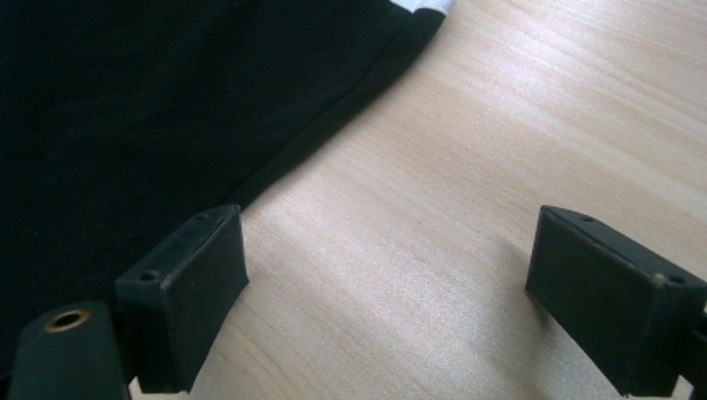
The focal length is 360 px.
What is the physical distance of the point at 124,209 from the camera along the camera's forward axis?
0.332ft

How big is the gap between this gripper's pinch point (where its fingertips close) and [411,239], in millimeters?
13

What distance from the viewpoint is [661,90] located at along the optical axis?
146 millimetres

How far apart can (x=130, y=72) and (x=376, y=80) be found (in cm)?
9.6

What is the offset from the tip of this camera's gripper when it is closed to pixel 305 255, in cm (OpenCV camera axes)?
(-2.4, 1.1, 0.2)

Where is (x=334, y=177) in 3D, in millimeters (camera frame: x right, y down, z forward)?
(-6, -8, 128)

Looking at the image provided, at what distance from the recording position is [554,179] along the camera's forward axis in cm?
12.7

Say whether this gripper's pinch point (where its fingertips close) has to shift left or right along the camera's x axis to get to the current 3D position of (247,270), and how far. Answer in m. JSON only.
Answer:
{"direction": "left", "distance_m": 0.041}

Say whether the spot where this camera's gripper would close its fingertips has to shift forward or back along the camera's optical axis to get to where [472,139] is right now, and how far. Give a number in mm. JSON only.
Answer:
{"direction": "forward", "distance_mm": 23}

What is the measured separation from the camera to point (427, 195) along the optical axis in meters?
0.12

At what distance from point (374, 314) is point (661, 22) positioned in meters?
0.19

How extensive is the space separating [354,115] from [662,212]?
0.11m

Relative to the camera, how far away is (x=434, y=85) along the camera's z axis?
0.15 meters

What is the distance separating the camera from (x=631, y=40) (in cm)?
15.9

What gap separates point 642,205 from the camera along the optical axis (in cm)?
12.3

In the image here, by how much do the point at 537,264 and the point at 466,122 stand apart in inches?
2.69

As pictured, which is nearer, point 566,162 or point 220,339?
point 220,339

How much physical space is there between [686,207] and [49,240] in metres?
0.20

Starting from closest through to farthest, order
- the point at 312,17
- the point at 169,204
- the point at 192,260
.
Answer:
1. the point at 192,260
2. the point at 169,204
3. the point at 312,17

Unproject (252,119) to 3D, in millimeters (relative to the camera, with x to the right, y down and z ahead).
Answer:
(-38, -31, 138)

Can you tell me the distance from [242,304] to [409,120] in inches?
3.46

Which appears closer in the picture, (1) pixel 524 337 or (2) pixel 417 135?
(1) pixel 524 337

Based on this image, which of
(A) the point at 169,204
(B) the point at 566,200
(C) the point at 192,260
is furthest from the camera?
(B) the point at 566,200

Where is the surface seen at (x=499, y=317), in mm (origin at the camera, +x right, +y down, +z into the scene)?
(43, 35, 106)

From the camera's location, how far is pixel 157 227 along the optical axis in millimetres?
99

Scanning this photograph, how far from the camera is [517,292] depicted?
110 millimetres
